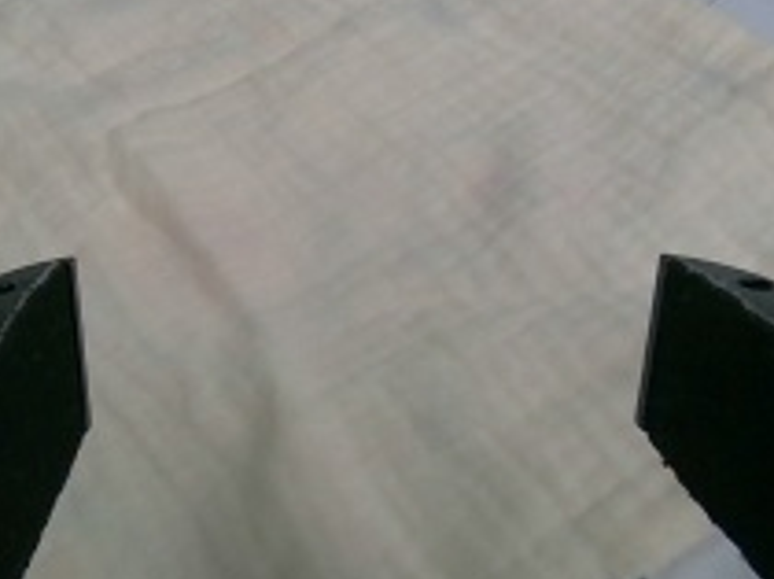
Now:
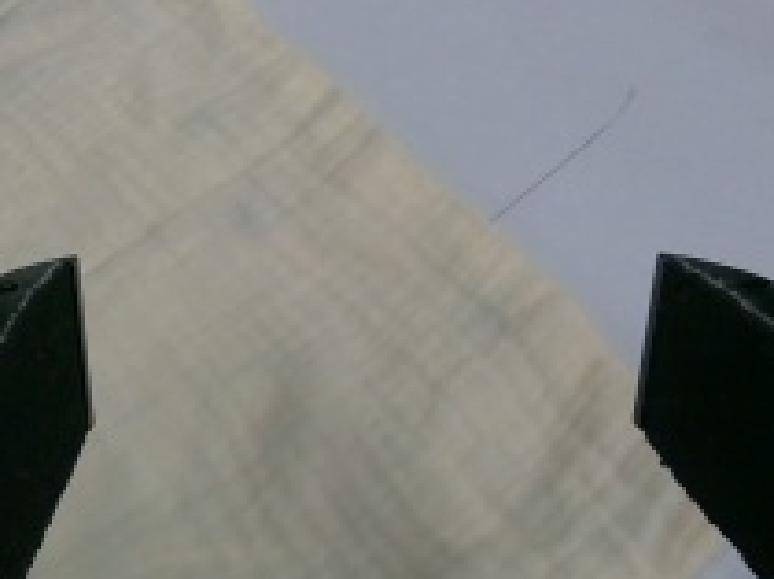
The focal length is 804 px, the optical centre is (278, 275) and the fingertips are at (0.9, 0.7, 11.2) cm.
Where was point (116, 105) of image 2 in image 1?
out of view
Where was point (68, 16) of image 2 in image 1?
out of view
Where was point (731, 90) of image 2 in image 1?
out of view
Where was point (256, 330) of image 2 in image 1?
[464, 104]
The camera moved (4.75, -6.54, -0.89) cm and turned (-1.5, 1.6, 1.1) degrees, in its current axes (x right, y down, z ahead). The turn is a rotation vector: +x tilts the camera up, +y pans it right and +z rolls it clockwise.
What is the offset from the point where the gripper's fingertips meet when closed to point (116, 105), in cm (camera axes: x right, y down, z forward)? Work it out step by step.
In image 1: out of view, so can't triangulate
Depth: about 26.7 cm
Right of the camera = (x - centre x) * depth / focal length = (116 - 278) * 26.7 / 804 = -5.4 cm
Down from the camera = (y - centre y) * depth / focal length = (105 - 275) * 26.7 / 804 = -5.6 cm
Offset = (right, down, depth) - fingertips = (-5.4, -5.6, 26.7) - (0.9, 0.7, 11.2) = (-6.3, -6.3, 15.5) cm
Between the fingers? no
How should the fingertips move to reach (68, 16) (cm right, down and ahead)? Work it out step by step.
In image 1: out of view, so can't triangulate
Depth: about 29.5 cm
Right of the camera = (x - centre x) * depth / focal length = (68 - 278) * 29.5 / 804 = -7.7 cm
Down from the camera = (y - centre y) * depth / focal length = (16 - 275) * 29.5 / 804 = -9.5 cm
Offset = (right, down, depth) - fingertips = (-7.7, -9.5, 29.5) - (0.9, 0.7, 11.2) = (-8.6, -10.2, 18.3) cm
Between the fingers? no
